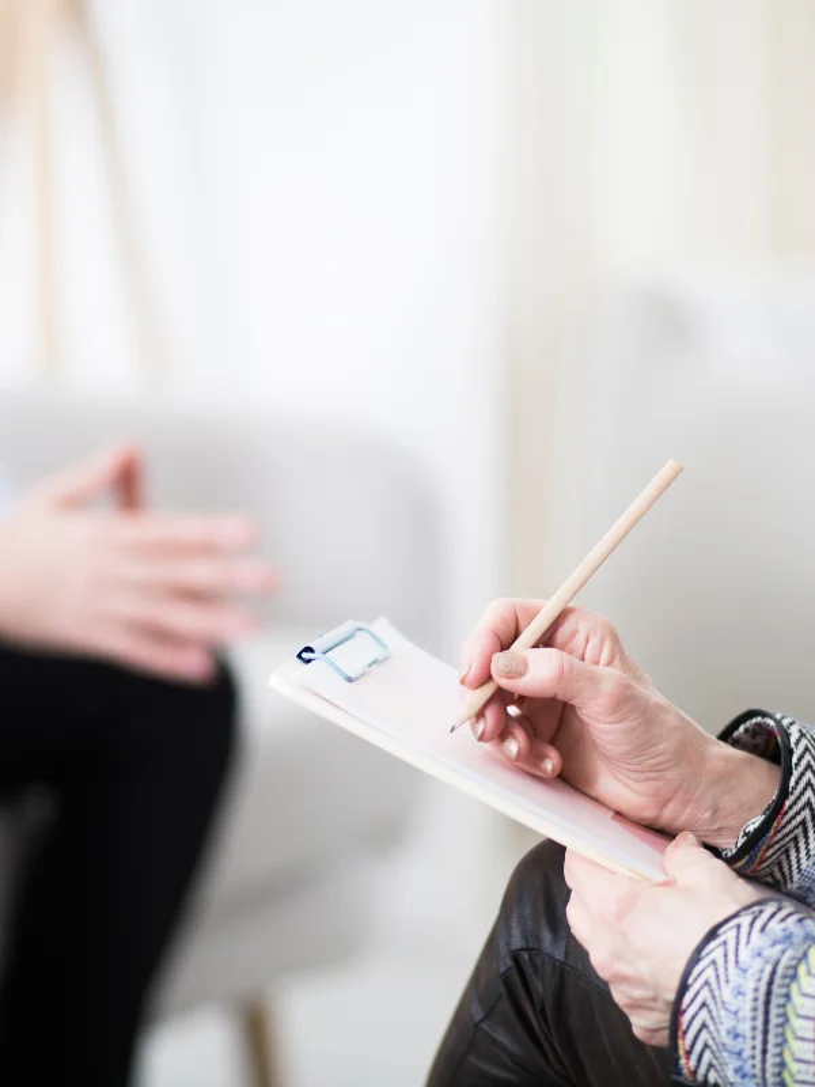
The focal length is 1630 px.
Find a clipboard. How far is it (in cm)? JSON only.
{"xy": [424, 741], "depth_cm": 74.8}
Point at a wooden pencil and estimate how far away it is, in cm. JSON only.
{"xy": [575, 583], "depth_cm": 78.4}
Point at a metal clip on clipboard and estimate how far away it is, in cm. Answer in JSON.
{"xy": [341, 640], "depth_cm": 78.3}
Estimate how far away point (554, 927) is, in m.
0.769
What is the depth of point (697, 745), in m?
0.801
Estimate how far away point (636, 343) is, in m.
1.015
